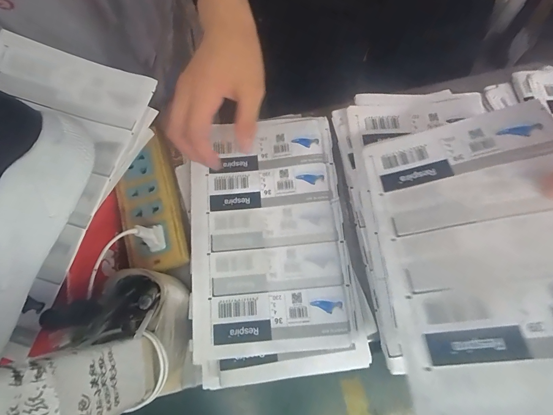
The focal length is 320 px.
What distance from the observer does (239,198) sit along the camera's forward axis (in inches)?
13.50

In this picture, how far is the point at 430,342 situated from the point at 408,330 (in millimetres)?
14

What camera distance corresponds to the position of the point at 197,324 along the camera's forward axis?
305mm

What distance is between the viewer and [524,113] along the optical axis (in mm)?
254

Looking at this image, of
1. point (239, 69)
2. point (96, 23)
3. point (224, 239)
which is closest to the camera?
point (239, 69)

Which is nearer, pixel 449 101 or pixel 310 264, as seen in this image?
pixel 310 264

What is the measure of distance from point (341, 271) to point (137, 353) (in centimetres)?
19.0

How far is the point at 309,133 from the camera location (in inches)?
14.12

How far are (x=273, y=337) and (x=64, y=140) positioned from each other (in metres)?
0.23

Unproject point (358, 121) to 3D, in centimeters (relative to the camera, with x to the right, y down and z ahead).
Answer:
(8.8, -9.2, 34.5)

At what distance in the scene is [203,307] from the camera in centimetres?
30.9

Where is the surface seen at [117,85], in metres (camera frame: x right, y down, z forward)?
(-0.140, -0.107, 0.284)

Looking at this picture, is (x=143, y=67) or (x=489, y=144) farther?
(x=143, y=67)

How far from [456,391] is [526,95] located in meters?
0.35

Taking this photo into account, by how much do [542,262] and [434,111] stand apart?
20.5 centimetres

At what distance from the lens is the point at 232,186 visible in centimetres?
34.7

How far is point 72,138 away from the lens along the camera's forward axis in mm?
212

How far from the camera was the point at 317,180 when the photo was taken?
341mm

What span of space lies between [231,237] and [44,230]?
0.548 feet

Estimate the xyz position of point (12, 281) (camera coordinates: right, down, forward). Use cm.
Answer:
(-14.7, 4.1, 17.9)

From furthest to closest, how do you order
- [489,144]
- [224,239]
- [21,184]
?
[224,239]
[489,144]
[21,184]

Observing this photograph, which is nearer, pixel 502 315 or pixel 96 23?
pixel 502 315

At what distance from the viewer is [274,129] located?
1.201 ft
